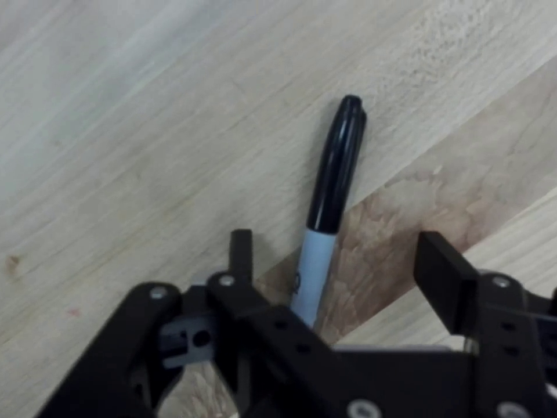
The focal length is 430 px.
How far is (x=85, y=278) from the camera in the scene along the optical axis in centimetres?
16.9

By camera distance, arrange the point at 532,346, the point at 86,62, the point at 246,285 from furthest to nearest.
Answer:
the point at 86,62
the point at 246,285
the point at 532,346

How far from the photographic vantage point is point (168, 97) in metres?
0.16

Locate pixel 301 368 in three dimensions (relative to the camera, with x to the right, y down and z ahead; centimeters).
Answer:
(0.4, 3.0, 8.1)

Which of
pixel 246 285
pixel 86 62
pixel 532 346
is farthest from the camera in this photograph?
pixel 86 62

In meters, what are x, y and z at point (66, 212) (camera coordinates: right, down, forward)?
(-0.084, 0.001, 0.164)

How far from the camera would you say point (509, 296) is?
0.389 feet

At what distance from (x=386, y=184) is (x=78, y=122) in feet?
0.40

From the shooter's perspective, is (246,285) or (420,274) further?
(420,274)

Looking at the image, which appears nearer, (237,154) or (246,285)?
(246,285)

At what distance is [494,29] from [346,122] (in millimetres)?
65

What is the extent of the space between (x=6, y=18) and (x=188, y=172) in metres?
0.09

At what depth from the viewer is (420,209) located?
17.2 cm

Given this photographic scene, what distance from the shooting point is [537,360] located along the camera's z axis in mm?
87

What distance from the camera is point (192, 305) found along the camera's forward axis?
0.384 feet

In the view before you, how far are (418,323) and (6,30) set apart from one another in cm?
19.6

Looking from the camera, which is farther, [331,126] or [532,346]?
[331,126]

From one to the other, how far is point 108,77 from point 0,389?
5.48 inches

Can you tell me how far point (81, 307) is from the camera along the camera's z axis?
6.75 inches

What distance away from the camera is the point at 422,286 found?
0.16m

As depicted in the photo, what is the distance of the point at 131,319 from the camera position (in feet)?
0.33

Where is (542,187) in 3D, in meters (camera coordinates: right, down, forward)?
(0.103, -0.009, 0.173)

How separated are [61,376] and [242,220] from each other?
0.336 ft
